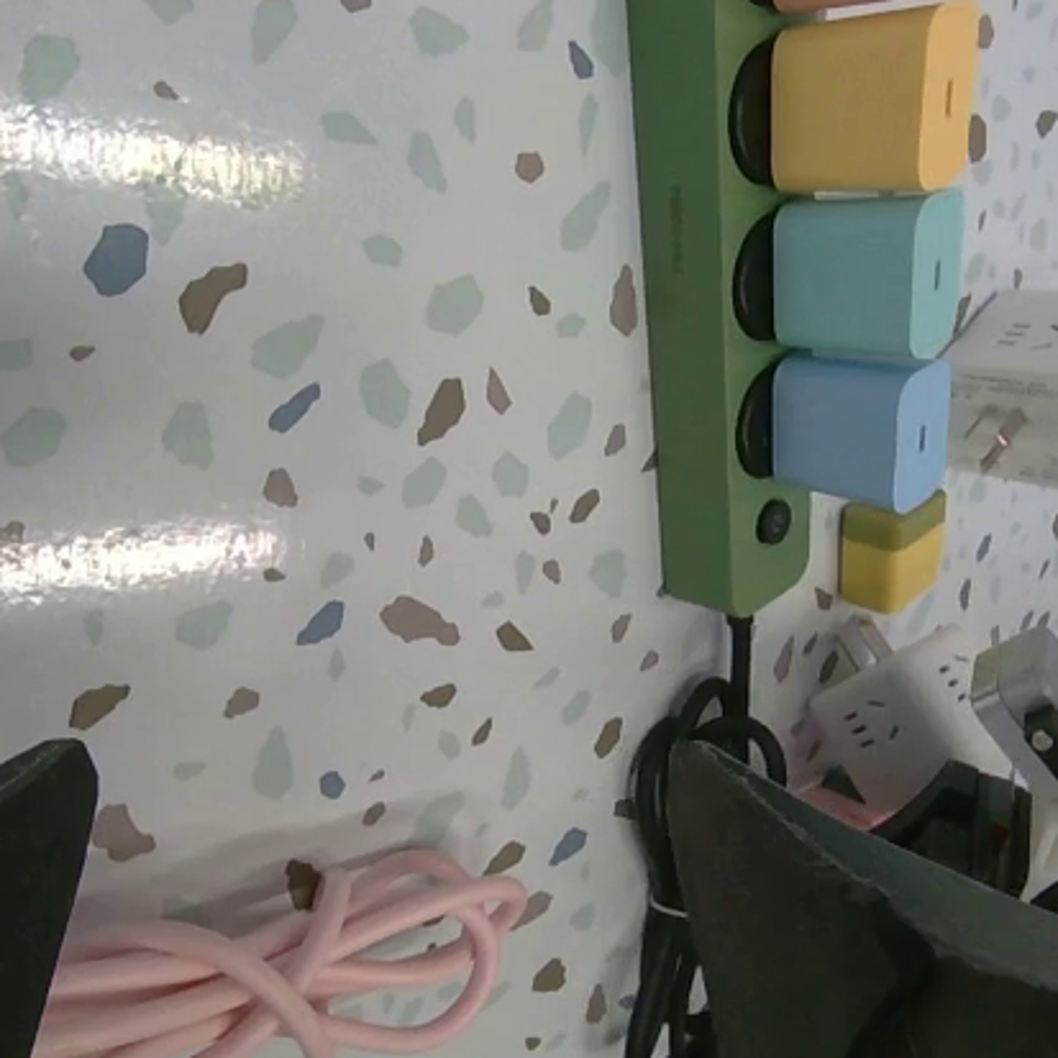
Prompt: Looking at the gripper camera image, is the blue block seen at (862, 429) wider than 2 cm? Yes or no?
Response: Yes.

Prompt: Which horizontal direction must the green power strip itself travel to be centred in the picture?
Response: Left.

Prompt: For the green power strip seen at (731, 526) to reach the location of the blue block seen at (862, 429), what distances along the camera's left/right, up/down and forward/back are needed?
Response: Right by 2.8 cm, then up by 2.6 cm, then back by 3.4 cm.

